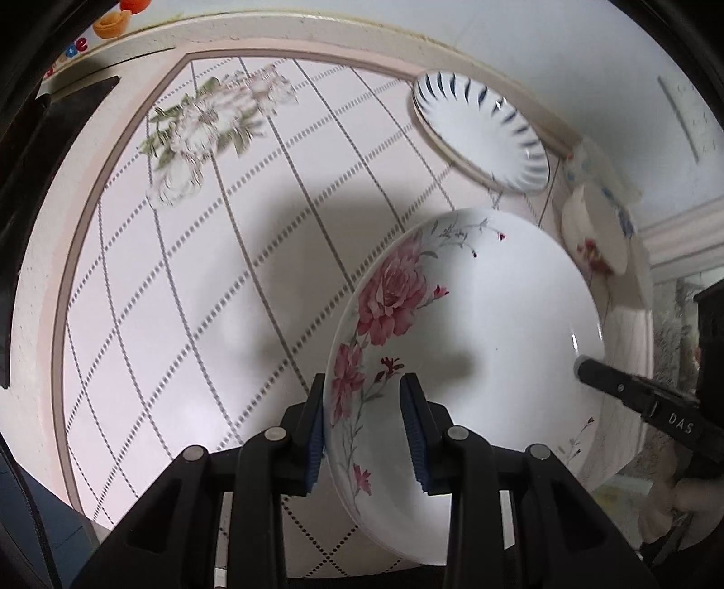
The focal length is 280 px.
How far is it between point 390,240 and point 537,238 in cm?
10.8

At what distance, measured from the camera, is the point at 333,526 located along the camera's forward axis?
160 millimetres

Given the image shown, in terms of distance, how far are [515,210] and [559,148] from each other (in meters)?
0.24

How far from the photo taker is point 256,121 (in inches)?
7.66

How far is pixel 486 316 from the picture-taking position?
0.497 feet

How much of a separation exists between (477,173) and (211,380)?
0.975ft

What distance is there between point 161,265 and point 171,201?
0.175 feet

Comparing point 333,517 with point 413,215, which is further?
point 413,215

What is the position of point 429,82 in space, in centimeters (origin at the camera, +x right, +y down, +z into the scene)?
(7.8, -27.3, 24.8)

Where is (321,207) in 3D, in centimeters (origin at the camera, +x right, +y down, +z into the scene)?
(-3.3, -7.5, 19.6)

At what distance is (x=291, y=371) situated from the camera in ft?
0.57

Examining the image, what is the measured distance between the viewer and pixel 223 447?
152 millimetres

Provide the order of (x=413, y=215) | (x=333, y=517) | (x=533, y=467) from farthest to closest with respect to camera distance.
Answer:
(x=413, y=215), (x=333, y=517), (x=533, y=467)

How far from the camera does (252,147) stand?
0.624 feet

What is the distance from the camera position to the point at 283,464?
6.8cm

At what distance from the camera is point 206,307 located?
6.50 inches

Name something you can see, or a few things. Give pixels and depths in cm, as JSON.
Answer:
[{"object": "tabletop", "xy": [189, 253], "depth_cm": 16.6}, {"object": "grid-patterned table", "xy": [189, 281], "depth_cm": 16.4}, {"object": "glossy white rose plate", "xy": [475, 345], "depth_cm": 15.2}]

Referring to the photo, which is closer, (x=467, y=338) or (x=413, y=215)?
(x=467, y=338)
